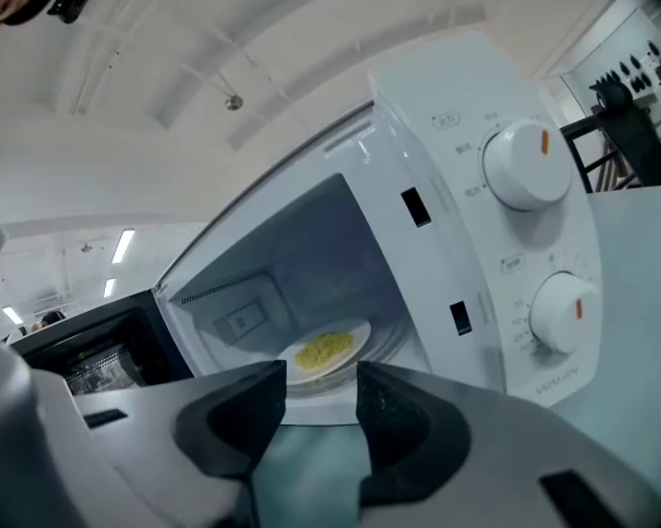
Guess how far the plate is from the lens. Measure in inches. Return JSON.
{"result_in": 10.0}
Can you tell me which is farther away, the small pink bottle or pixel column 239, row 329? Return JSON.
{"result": null}
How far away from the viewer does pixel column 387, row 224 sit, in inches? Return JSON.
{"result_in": 4.7}
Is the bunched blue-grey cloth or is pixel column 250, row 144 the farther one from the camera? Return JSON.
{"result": null}
